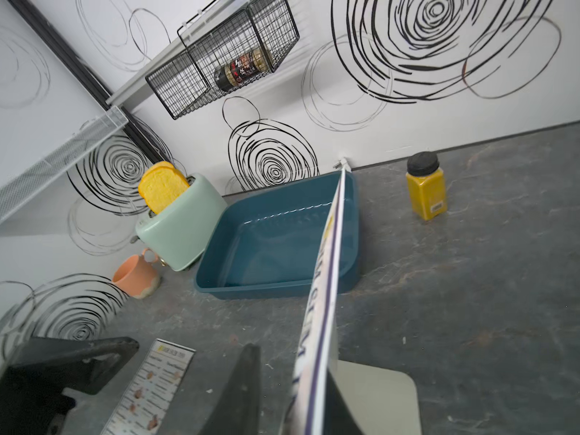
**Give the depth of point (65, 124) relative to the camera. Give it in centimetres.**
68.7 centimetres

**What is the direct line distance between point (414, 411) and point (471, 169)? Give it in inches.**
15.6 inches

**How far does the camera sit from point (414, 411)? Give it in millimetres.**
280 millimetres

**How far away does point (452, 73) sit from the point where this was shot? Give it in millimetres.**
473 millimetres

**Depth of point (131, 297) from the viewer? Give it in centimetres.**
71.8 centimetres

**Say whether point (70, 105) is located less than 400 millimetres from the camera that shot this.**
no

